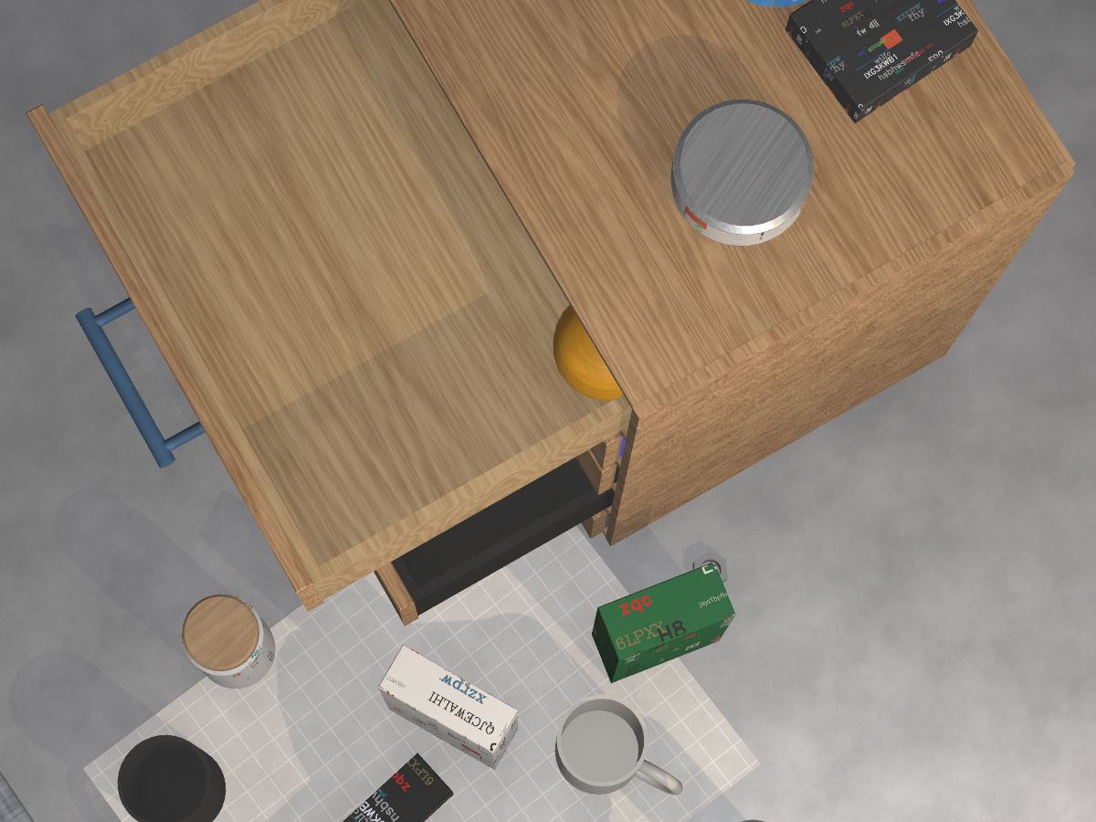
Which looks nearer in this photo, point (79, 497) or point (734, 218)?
point (734, 218)

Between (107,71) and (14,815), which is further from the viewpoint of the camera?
(14,815)

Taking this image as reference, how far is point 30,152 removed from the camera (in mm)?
2163

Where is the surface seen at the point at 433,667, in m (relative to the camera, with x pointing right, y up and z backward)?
(-0.082, -0.184, -1.906)

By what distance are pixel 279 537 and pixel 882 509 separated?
0.668 meters

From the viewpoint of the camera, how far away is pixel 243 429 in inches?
66.93

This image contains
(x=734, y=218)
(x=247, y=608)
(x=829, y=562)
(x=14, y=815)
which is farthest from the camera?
(x=14, y=815)

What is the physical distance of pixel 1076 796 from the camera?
6.784 ft

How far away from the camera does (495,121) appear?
5.387 ft

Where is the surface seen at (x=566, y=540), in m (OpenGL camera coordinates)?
(0.015, -0.102, -2.103)

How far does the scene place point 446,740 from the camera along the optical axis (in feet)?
6.714

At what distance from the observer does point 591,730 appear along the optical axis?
2069 millimetres

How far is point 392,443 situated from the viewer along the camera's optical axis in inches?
66.90

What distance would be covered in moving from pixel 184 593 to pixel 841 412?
0.539m

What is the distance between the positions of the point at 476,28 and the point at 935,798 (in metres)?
0.761

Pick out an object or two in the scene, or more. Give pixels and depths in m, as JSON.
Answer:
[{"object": "box", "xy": [662, 622], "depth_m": 1.924}]

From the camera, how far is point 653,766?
1.982 m

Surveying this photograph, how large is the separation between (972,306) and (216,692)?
0.655 metres
